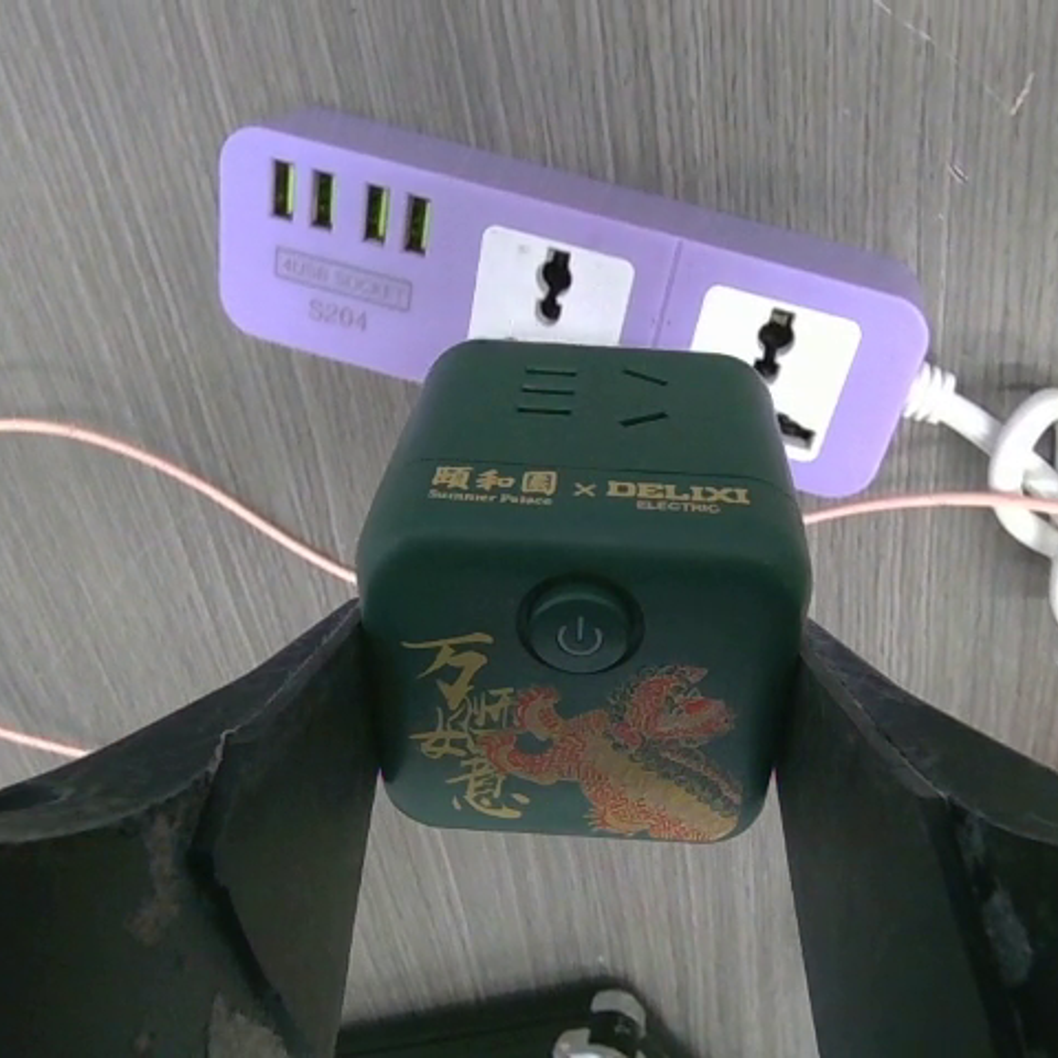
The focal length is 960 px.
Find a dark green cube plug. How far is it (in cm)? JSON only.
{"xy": [587, 567], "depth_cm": 11.4}
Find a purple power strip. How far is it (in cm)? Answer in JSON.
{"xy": [406, 241], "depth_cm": 20.8}
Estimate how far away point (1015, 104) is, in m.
0.20
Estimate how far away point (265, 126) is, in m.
0.20
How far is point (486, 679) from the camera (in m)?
0.12
